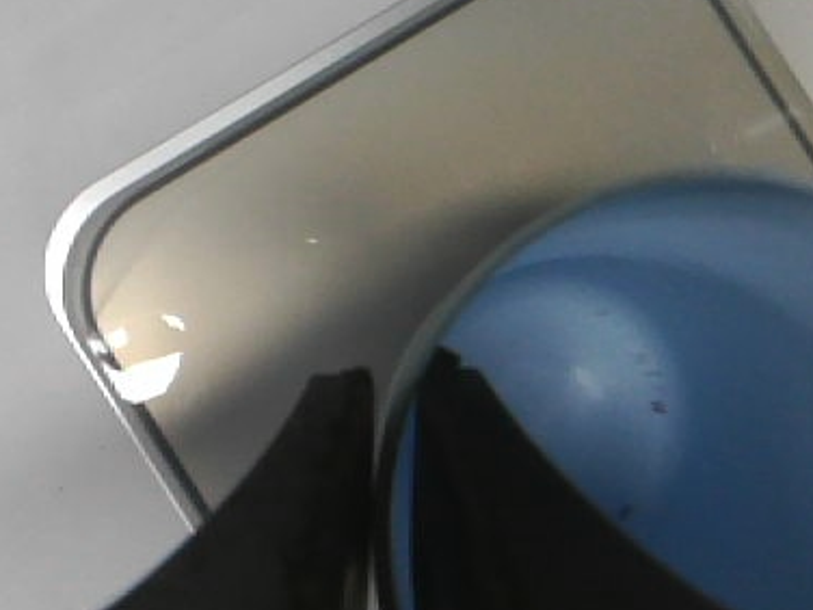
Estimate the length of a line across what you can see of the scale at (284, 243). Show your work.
True size ≈ 14.0 cm
Edge pixels: (85, 361), (759, 26)
Size in the image = √((759 − 85)² + (361 − 26)²) = 753 px
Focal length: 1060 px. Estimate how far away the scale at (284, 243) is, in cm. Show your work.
Distance = focal length × true size / size in the image = 1060 × 14.0 / 753 = 19.7 cm
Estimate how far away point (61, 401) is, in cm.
22.0
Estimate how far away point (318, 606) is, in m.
0.078
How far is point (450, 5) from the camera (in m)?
0.199
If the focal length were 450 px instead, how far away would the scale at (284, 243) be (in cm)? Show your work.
Distance = focal length × true size / size in the image = 450 × 14.0 / 753 = 8.4 cm
